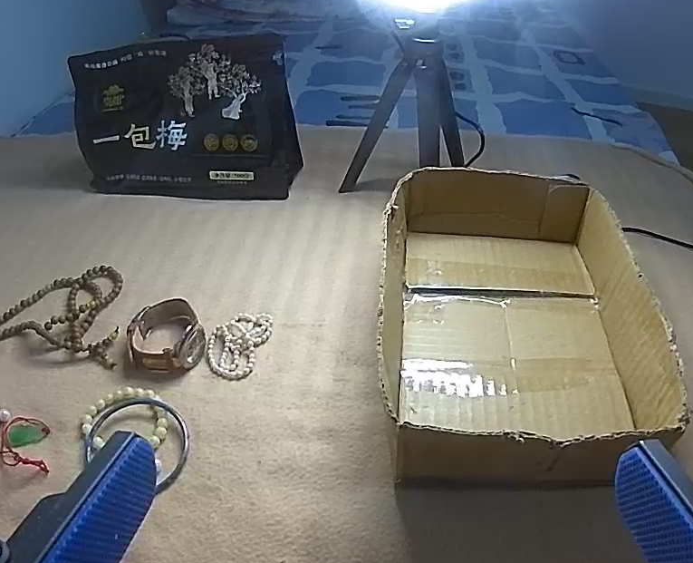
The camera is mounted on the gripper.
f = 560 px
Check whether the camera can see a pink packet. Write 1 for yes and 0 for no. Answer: 0
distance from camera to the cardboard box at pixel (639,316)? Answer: 34.3 cm
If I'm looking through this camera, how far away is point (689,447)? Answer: 30.8 cm
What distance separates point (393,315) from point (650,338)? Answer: 17.3 cm
